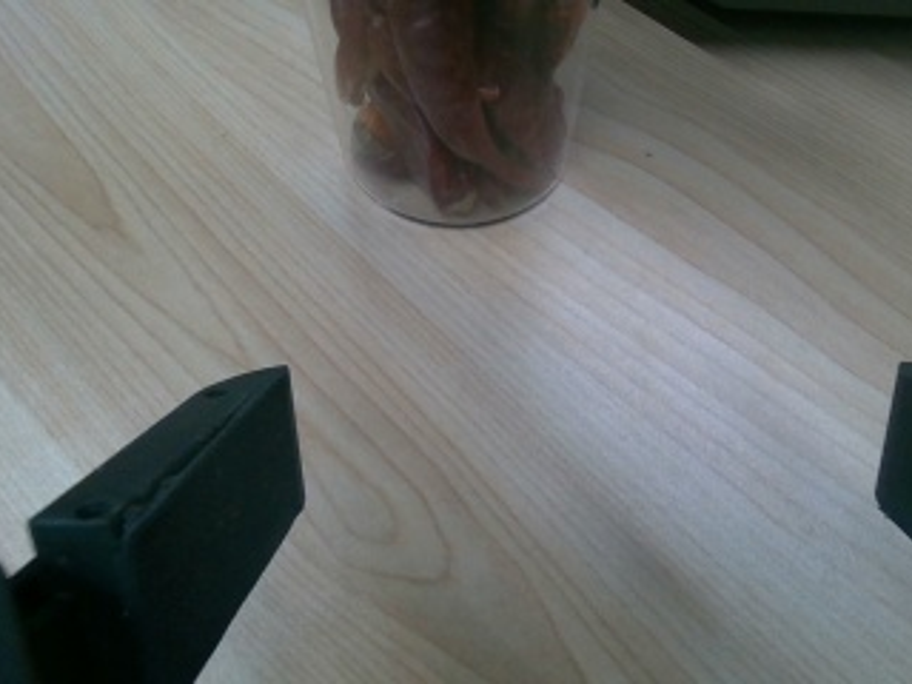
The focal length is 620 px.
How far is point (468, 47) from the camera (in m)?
0.119
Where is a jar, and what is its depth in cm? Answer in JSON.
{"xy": [451, 75], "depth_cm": 12.3}
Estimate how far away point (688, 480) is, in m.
0.138
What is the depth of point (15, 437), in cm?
13.0
